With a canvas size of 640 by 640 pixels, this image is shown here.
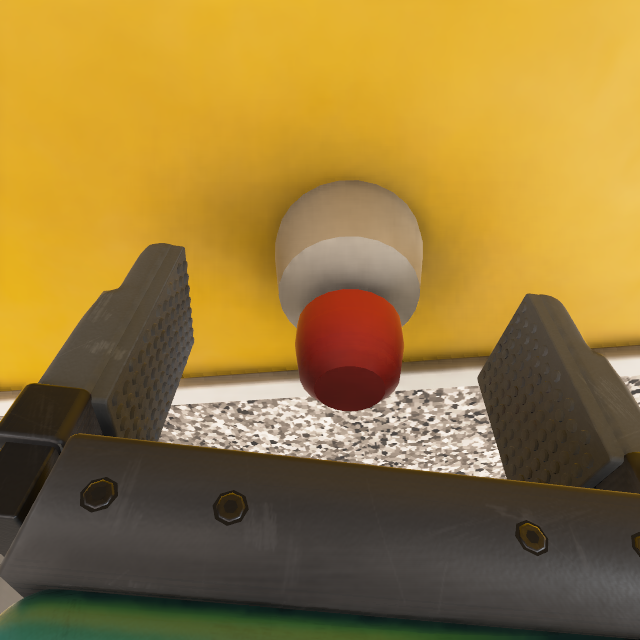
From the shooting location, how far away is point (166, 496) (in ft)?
0.194

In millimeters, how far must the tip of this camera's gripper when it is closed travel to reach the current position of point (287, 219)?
39

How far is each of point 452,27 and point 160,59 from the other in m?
0.078

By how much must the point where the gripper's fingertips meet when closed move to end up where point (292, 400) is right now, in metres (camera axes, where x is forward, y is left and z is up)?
(0.166, 0.027, -0.056)

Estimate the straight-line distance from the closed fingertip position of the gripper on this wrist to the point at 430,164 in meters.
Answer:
0.055

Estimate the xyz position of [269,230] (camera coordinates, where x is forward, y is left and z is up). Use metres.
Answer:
(0.153, 0.018, 0.032)

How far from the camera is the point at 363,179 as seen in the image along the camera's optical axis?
0.139 metres

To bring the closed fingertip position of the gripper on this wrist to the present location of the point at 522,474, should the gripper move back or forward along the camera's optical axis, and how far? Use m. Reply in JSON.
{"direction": "back", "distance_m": 0.019}

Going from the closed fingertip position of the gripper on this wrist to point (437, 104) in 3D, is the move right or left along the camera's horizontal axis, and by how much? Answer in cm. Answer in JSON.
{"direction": "right", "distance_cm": 2.5}

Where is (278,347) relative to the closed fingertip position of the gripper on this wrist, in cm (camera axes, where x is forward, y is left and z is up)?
(6.2, 2.7, -1.3)

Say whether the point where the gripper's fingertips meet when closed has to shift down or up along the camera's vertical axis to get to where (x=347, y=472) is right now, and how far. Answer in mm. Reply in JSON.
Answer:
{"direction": "down", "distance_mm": 23}

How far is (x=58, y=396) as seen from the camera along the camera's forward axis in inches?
2.93

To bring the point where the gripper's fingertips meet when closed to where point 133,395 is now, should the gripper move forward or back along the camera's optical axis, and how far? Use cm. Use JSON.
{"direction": "back", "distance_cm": 4.3}

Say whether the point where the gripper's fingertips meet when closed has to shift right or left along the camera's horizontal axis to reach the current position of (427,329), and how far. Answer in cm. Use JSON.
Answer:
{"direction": "right", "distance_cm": 3.7}

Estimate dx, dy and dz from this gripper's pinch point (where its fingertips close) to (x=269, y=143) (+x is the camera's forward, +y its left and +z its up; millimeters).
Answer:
(1, 24, 54)

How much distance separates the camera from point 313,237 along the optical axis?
4.92 inches

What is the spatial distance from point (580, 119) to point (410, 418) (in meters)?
0.222

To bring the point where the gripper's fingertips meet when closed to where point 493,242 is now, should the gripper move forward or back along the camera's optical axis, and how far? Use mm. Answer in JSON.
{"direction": "forward", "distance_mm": 21}

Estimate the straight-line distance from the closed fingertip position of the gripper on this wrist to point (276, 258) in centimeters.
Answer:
3.4

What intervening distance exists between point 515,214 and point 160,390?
12.4 centimetres
